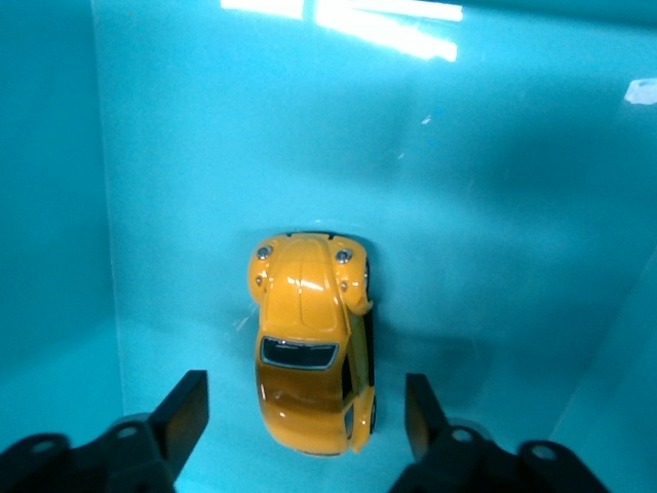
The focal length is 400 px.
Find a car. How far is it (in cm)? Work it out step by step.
Position in the image: (308, 338)
Endpoints: (306, 233), (322, 455)
Size in pixels = sqrt((322 - 306)^2 + (455 - 233)^2) = 223 px
True size ≈ 8.7 cm
Distance = focal length * true size / size in pixels = 400 * 8.7 / 223 = 15.6 cm
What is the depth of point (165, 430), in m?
0.12
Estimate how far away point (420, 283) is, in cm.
15.8
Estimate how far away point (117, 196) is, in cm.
17.6
